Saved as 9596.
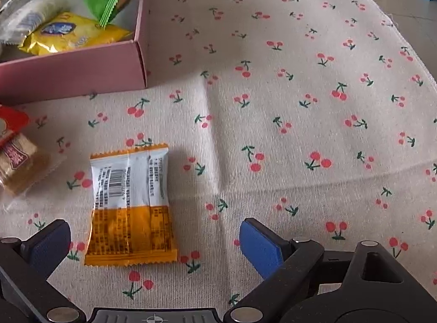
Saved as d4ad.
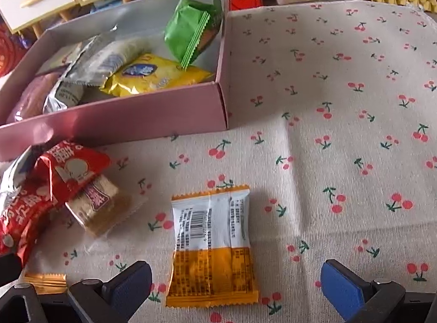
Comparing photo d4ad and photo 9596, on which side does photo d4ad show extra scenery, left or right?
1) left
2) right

1

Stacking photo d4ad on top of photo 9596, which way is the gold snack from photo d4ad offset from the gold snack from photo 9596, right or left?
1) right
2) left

1

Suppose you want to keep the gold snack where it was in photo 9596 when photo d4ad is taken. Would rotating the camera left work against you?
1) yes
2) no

1

